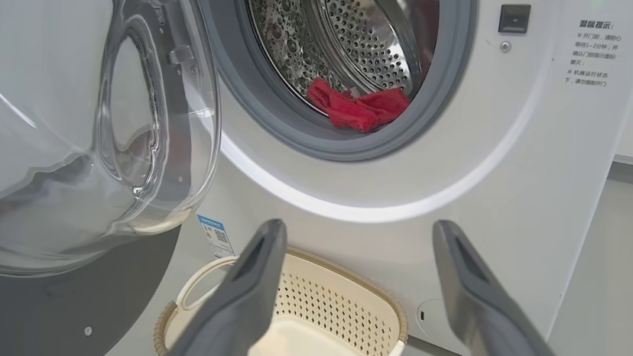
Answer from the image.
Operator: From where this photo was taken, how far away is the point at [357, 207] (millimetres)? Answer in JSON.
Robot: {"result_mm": 458}
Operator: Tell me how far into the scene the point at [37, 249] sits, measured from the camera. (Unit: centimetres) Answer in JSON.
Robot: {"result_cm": 23.5}
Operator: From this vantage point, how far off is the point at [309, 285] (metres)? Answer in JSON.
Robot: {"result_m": 0.541}
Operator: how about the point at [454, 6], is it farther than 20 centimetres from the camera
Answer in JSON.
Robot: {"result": true}
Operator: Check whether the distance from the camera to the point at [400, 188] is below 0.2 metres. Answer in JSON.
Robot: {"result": false}
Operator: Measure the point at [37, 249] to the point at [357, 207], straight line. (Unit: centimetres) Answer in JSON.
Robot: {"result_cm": 31.2}
